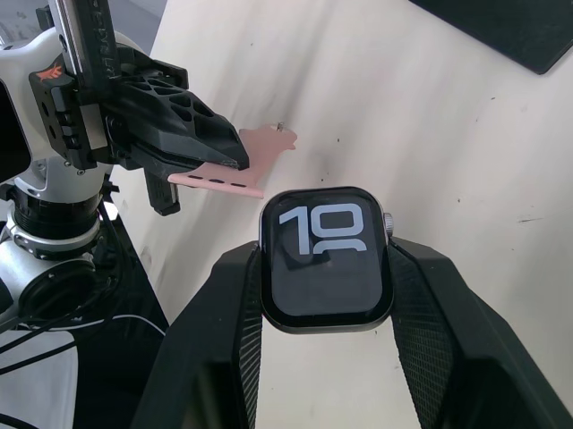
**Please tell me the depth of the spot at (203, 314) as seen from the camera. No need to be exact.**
In camera coordinates, the spot at (203, 314) has a depth of 7 centimeters.

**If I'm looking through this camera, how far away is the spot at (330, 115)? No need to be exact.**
The camera sees the spot at (330, 115) at a depth of 24 centimeters.

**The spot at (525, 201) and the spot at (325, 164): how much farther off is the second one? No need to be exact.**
From the camera, the spot at (325, 164) is more distant than the spot at (525, 201) by 9 centimeters.

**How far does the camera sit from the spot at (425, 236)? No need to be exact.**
The spot at (425, 236) lies at roughly 17 centimeters from the camera.

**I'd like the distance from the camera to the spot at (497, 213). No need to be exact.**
The distance between the lens and the spot at (497, 213) is 15 centimeters.

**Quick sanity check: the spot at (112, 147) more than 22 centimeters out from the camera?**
No.

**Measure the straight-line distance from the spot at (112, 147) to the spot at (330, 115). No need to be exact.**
Going straight from the spot at (112, 147) to the spot at (330, 115) covers 14 centimeters.

